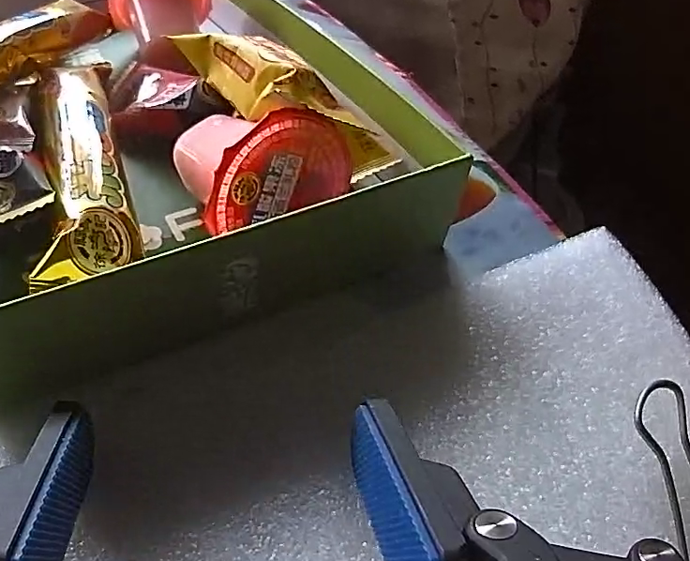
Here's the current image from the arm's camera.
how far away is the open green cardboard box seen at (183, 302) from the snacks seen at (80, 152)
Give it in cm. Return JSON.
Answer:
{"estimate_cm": 6.1}
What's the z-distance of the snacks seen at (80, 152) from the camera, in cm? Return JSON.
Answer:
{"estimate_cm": 15.2}
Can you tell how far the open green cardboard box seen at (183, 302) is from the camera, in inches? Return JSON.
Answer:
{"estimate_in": 5.1}
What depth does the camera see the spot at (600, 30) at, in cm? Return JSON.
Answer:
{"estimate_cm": 62.7}
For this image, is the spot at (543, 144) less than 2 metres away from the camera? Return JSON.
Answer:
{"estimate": true}
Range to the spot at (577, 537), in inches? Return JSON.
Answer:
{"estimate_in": 4.7}
